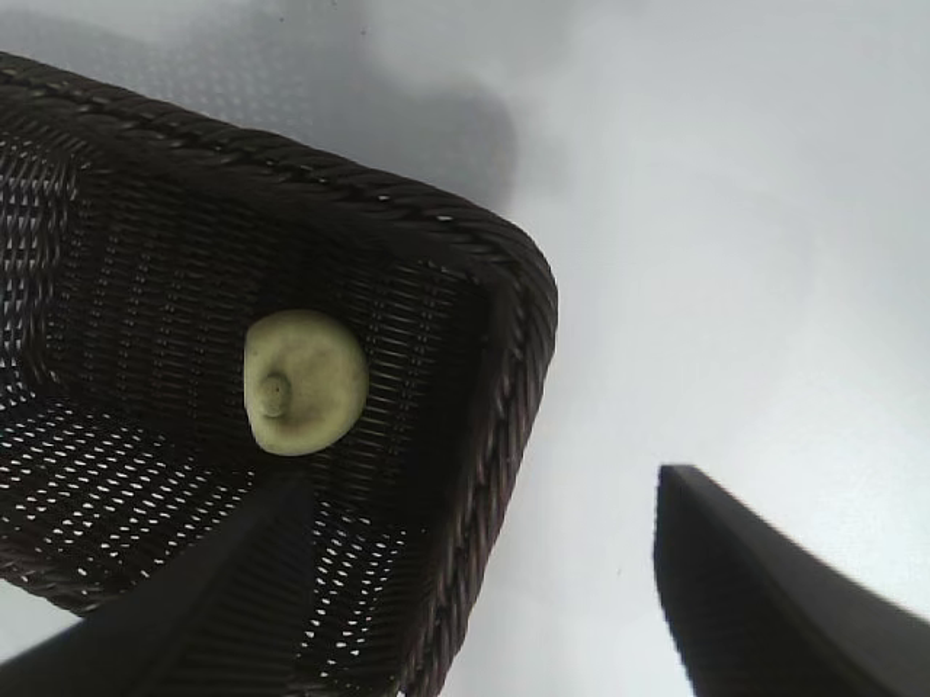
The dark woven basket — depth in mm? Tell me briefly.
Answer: The dark woven basket sits about 218 millimetres away.
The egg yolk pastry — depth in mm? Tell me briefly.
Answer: The egg yolk pastry sits about 313 millimetres away.
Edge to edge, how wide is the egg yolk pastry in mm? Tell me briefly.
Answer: 52 millimetres or so.
